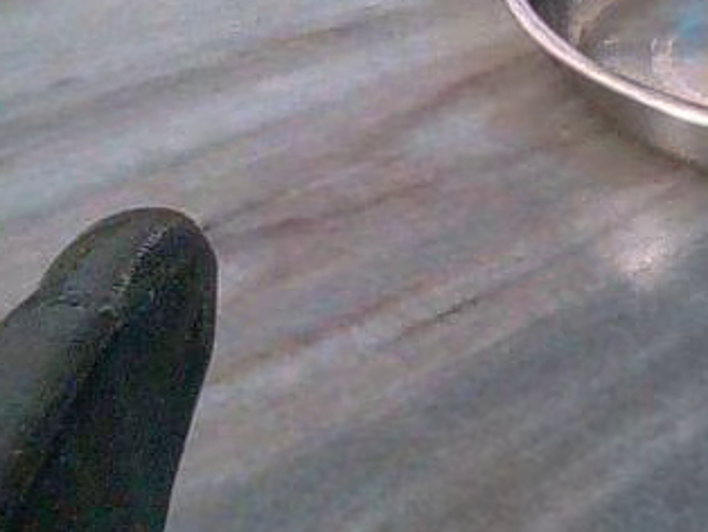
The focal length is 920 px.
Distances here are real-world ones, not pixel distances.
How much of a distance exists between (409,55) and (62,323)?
18.0 cm

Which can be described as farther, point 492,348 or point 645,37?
point 645,37

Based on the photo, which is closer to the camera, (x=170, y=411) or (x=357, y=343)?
(x=170, y=411)

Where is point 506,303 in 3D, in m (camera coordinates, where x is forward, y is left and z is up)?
(0.172, -0.029, -0.007)

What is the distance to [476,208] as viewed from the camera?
193mm

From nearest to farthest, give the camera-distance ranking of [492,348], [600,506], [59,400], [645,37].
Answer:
1. [59,400]
2. [600,506]
3. [492,348]
4. [645,37]

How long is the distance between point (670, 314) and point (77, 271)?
0.121m

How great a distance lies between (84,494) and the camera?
71 mm

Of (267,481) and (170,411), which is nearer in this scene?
(170,411)

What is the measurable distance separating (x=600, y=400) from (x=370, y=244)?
0.184ft

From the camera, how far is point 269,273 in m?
0.178

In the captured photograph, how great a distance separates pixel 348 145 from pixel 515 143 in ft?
0.127

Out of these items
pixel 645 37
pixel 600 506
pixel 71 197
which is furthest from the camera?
pixel 645 37

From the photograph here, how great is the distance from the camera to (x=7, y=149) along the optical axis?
0.688 ft

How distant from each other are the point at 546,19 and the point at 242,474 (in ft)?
0.518

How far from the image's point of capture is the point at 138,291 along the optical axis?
0.082 metres

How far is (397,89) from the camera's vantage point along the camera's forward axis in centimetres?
22.8

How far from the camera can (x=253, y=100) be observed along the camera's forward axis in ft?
0.739

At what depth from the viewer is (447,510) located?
140 millimetres

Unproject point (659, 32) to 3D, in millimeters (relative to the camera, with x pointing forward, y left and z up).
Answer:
(246, -86, 65)

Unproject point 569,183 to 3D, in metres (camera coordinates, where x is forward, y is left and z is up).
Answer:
(0.199, -0.048, 0.018)

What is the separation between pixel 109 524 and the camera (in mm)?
76

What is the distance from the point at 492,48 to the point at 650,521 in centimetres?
14.4
